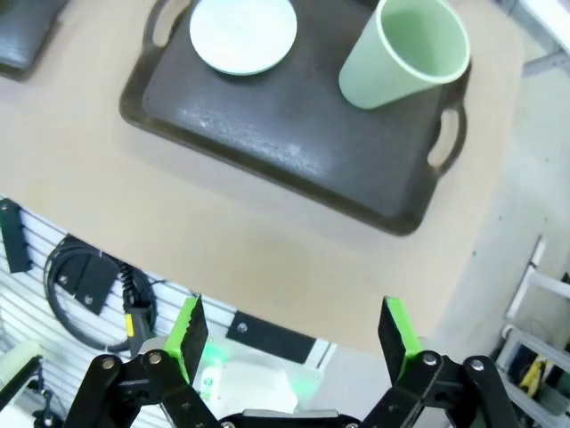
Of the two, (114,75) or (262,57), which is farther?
(114,75)

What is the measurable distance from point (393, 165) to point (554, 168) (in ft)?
5.753

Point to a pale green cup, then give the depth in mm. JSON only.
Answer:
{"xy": [406, 53], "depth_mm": 292}

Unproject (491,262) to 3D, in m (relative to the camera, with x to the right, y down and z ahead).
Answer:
(1.028, 0.207, 1.412)

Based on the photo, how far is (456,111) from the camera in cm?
37.2

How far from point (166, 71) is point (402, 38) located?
272mm

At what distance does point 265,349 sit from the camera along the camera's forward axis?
54.4 centimetres

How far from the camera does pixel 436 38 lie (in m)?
0.246

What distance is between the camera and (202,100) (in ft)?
1.162

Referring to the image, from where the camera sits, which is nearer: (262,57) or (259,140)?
(262,57)

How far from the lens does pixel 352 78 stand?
310 millimetres

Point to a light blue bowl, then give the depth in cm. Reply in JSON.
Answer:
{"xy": [243, 33], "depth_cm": 30.2}

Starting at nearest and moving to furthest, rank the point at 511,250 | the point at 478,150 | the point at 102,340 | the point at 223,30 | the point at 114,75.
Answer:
the point at 223,30 → the point at 114,75 → the point at 478,150 → the point at 102,340 → the point at 511,250

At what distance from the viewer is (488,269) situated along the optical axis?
55.68 inches

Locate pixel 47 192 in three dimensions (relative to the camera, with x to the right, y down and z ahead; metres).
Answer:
(-0.323, -0.040, 0.346)

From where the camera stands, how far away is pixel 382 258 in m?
0.406

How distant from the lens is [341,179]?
0.382 m

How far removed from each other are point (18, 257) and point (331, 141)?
606 millimetres

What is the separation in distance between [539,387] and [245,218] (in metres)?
1.945
